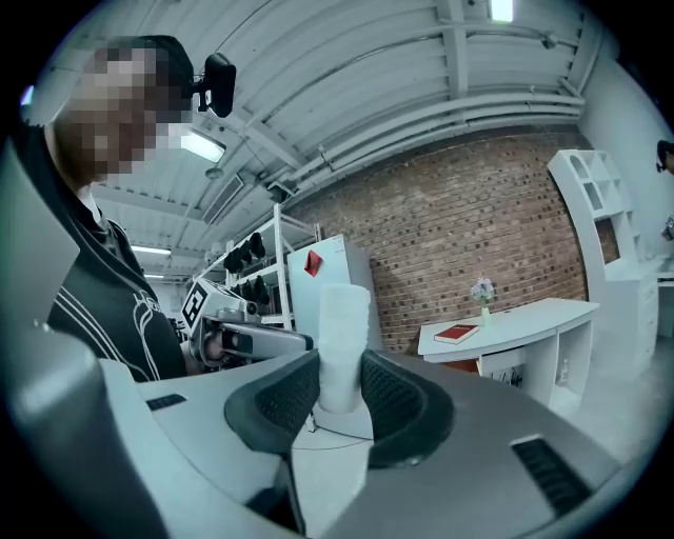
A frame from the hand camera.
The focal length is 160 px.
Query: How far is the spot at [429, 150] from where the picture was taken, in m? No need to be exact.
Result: 1.4
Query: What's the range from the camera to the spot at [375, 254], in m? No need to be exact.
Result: 1.6
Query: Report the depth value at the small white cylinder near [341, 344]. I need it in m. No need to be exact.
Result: 0.1
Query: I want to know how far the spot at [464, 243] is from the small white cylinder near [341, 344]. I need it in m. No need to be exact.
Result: 1.6
